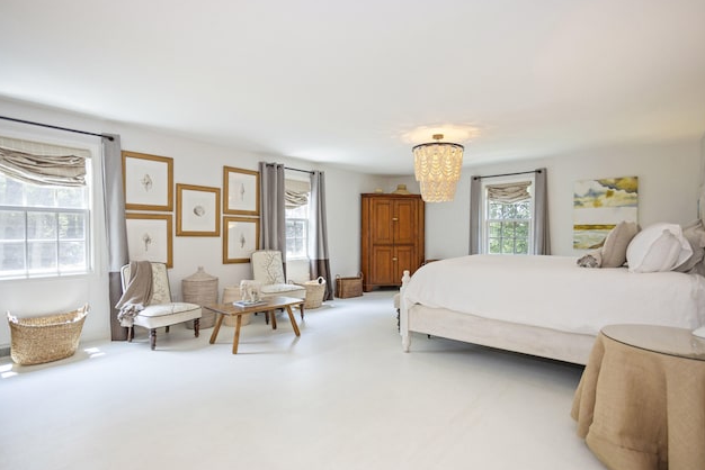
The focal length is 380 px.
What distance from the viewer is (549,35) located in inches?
88.1

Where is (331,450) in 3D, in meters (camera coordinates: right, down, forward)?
(-0.11, 1.13, 2.01)

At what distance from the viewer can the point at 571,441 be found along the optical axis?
2.09 m

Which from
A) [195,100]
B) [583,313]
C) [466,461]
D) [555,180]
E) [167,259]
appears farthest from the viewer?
[555,180]

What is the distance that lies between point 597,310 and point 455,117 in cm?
218

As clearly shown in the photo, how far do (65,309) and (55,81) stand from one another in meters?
2.22

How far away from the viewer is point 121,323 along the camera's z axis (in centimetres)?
401

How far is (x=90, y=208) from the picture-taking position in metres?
4.07

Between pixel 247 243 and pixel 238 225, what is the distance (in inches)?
11.7

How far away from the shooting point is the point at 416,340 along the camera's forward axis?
414 cm

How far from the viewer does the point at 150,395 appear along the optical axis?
8.86 feet

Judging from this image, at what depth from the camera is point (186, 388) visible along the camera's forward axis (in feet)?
9.24

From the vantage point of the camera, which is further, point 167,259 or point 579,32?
point 167,259

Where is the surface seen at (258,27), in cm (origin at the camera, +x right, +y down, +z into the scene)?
(-54, -119, 220)

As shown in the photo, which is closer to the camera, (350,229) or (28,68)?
(28,68)

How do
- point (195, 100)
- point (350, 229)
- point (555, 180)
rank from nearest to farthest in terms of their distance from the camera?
point (195, 100) → point (555, 180) → point (350, 229)

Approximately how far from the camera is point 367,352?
144 inches

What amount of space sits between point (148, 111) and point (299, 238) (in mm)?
3200

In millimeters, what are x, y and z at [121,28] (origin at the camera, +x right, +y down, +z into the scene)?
(-1325, -1184, 2212)

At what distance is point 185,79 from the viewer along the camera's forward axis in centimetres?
294

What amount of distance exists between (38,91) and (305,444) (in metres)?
3.52

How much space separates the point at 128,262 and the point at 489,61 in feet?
13.2
